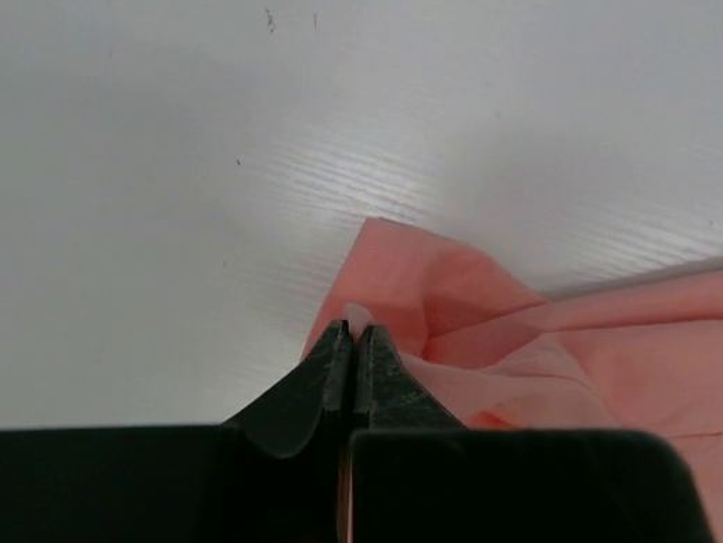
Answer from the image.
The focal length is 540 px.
Q1. Would you say the point at column 61, row 312 lies more than 50 centimeters from where the camera is?
1: Yes
2: No
A1. 2

Q2. What's the depth to the point at column 427, row 135?
1: 46.5 centimeters
2: 98.6 centimeters
3: 21.9 centimeters
A2. 3

Q3. Next, the distance between the point at column 417, row 2 and the point at column 61, row 312.
1: 21.1 centimeters
2: 60.9 centimeters
3: 42.7 centimeters
4: 30.0 centimeters
A3. 1

Q4. The point at column 385, row 392 vs the point at column 417, row 2, which is nearer the lens?
1: the point at column 417, row 2
2: the point at column 385, row 392
A4. 2

Q5. How far away does the point at column 561, row 308 sit from the point where this was shot?
1: 21.2 centimeters
2: 38.4 centimeters
A5. 1

Q6. what is distance of the point at column 445, row 183 to the camera
1: 13.2 centimeters
2: 22.0 centimeters
3: 36.9 centimeters
A6. 2

Q7. At what distance from the camera does the point at column 470, row 67 appear?
1: 21.3 centimeters
2: 42.7 centimeters
A7. 1

